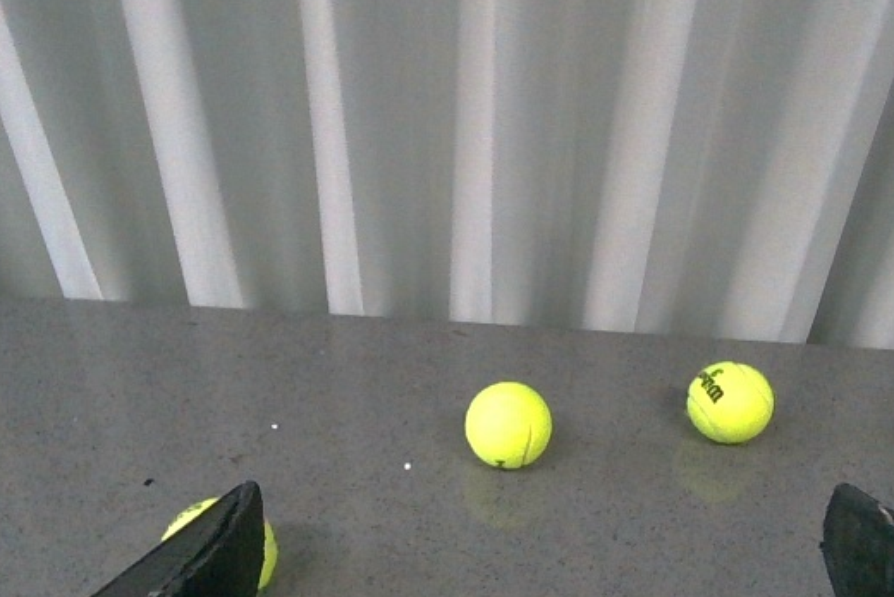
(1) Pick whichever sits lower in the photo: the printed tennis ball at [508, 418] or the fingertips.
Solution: The fingertips.
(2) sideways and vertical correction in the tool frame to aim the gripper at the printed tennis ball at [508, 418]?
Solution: 1.6 centimetres right and 22.1 centimetres down.
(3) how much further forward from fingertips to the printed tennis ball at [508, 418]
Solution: ~34.9 centimetres.
